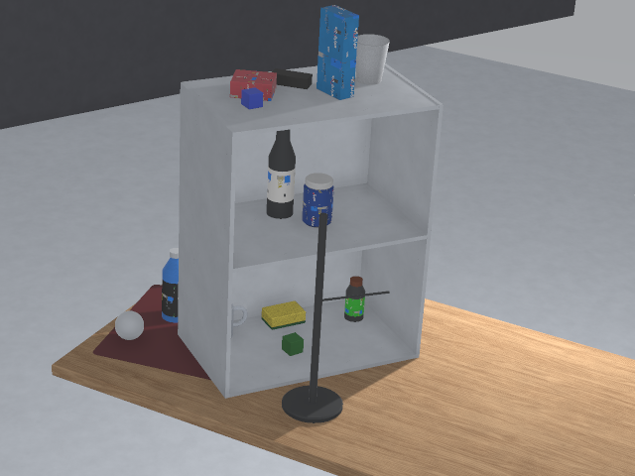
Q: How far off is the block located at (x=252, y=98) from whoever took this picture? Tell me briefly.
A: Somewhere near 3.04 meters.
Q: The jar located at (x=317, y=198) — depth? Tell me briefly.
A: About 3.23 meters.
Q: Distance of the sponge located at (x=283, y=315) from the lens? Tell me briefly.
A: About 3.47 meters.
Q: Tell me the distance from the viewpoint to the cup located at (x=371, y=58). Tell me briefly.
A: Estimated at 3.18 meters.
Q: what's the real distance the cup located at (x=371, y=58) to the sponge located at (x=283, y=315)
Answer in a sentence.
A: It comes to 0.67 meters.
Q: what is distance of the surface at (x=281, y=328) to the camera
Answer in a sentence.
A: I'd estimate 3.48 meters.
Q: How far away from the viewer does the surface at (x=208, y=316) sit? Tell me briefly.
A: About 3.23 meters.
